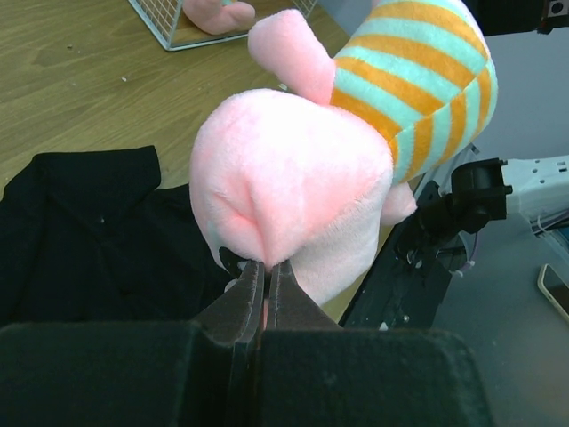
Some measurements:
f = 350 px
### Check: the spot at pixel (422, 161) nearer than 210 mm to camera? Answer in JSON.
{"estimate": true}

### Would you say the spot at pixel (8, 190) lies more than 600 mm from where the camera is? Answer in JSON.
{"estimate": false}

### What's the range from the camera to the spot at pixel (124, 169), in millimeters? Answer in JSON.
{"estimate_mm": 378}

